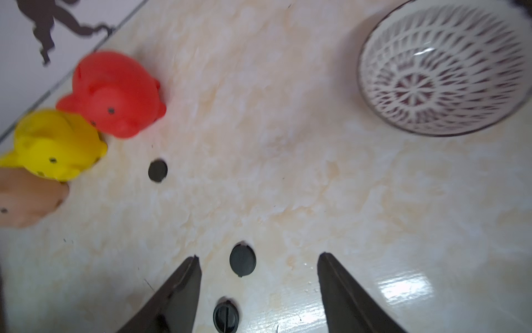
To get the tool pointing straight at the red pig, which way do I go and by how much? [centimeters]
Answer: 19 cm left and 5 cm up
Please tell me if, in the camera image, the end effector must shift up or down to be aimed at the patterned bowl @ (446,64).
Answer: up
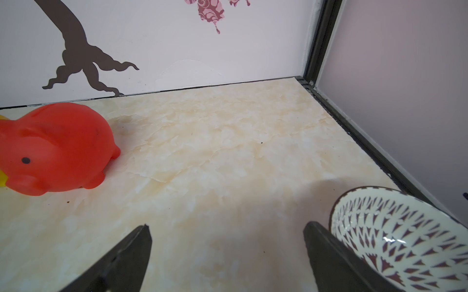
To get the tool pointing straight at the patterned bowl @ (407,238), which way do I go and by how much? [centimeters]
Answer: 17 cm right and 6 cm down
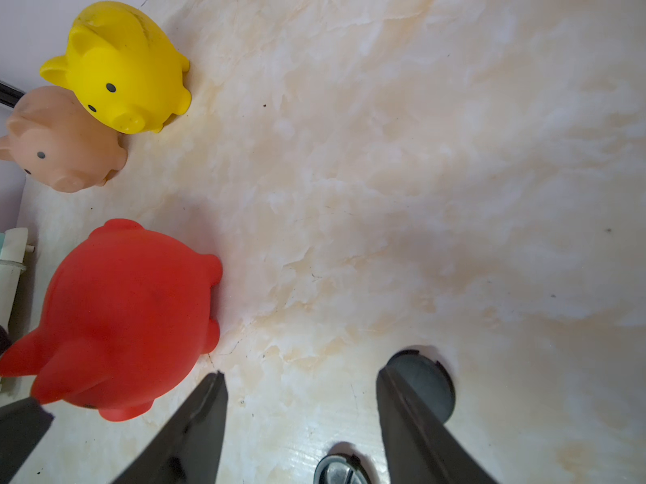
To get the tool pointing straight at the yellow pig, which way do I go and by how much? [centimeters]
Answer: 17 cm left and 10 cm up
